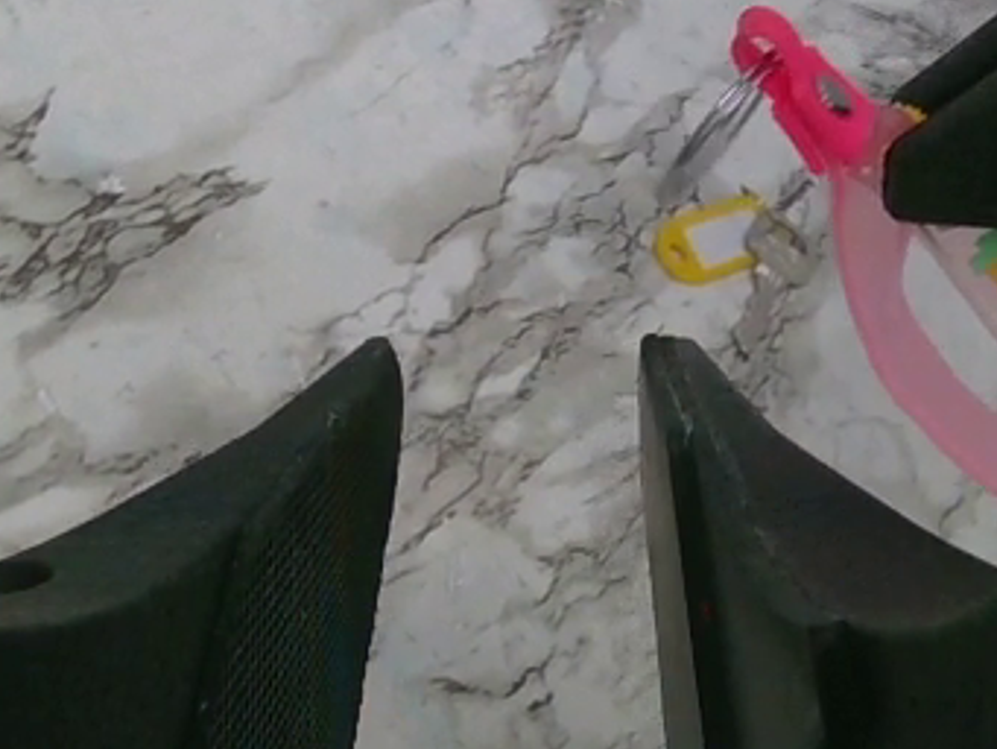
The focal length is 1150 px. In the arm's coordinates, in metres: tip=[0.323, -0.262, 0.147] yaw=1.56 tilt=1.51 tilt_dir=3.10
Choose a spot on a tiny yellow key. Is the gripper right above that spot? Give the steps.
Tiny yellow key: pixel (706, 238)
Spot straight below the gripper: (306, 639)
Offset right in the picture: about 0.106 m
Offset up in the picture: about 0.131 m
Picture right, in the arm's axes = (cos(yaw), sin(yaw)) = (cos(1.56), sin(1.56)) = (0.011, 1.000)
Picture up, in the arm's axes = (-sin(yaw), cos(yaw)) = (-1.000, 0.011)
Move = offset right * picture right + offset up * picture up = 0.106 * (0.011, 1.000) + 0.131 * (-1.000, 0.011) = (-0.130, 0.107) m
Target = tip + move = (0.323, -0.262) + (-0.130, 0.107) = (0.193, -0.155) m
Distance to move = sqrt((-0.130)^2 + 0.107^2) = 0.168 m
Lined up (within 0.02 m)? 0.168 >= 0.02, so no
